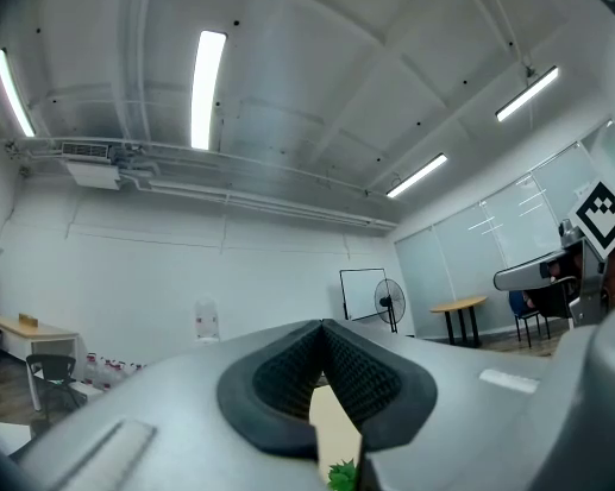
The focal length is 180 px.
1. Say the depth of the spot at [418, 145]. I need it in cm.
256.0
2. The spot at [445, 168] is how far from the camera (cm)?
305.2
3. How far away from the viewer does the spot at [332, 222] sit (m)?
3.912
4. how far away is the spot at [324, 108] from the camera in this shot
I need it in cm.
223.4
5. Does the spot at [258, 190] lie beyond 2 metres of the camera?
Yes.
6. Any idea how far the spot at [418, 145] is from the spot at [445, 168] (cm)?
116.4
